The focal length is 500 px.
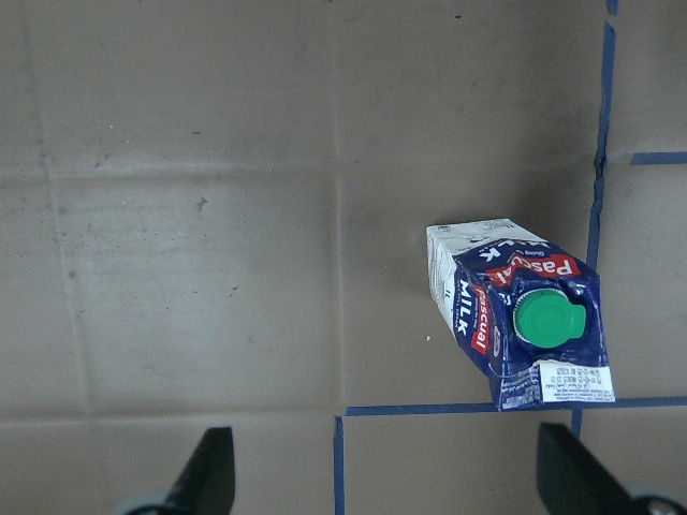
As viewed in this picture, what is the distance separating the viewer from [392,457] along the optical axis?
0.50 meters

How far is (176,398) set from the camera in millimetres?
486

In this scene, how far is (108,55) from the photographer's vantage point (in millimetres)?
412

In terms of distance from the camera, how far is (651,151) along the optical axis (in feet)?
1.42

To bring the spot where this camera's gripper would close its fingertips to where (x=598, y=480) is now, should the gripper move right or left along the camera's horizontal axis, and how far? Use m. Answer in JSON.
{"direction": "right", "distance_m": 0.046}

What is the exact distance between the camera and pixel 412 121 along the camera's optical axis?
0.43 m

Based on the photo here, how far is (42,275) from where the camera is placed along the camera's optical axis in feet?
1.50

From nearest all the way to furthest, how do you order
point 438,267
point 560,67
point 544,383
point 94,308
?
point 544,383 → point 438,267 → point 560,67 → point 94,308

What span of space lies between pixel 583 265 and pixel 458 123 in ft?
0.62

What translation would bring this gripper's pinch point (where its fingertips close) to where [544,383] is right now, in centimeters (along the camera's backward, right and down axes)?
(-12.2, 10.1, 1.3)

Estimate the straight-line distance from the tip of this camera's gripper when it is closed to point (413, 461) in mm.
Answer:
379

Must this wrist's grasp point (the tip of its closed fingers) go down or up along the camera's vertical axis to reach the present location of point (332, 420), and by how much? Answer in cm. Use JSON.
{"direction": "down", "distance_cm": 10.1}

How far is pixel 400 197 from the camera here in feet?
1.45

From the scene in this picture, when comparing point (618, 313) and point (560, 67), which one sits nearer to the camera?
point (560, 67)

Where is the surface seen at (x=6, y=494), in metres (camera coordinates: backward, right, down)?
(-0.510, -0.349, 0.242)

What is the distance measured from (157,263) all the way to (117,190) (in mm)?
73

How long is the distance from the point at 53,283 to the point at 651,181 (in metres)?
0.55

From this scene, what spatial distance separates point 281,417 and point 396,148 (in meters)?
0.28

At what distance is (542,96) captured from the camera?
0.42m

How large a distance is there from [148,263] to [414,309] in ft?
0.81

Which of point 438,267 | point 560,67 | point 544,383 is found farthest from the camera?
point 560,67

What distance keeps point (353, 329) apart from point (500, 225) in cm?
16.3

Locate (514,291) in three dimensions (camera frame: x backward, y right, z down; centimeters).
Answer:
(-27.1, 9.2, 1.7)

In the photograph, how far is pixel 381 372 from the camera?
481 mm

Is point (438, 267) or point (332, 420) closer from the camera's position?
point (438, 267)

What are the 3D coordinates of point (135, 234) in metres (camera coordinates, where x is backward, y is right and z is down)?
(-0.448, -0.188, -0.022)
